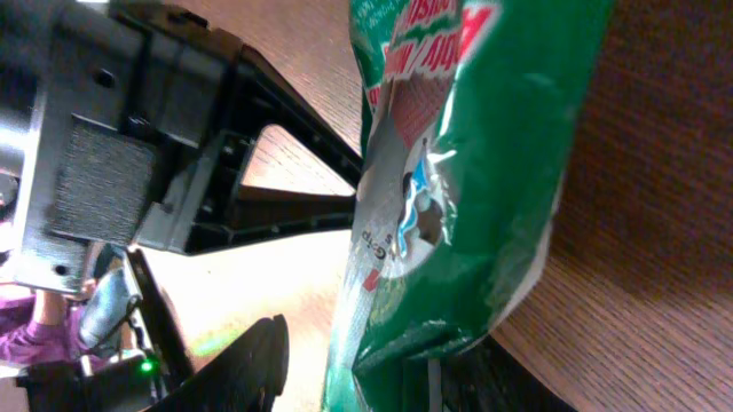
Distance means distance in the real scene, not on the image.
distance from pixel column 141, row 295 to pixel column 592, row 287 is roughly 534 millimeters
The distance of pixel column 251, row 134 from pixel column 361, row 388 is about 76 millimeters.
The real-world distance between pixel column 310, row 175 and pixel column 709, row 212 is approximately 159 millimeters.
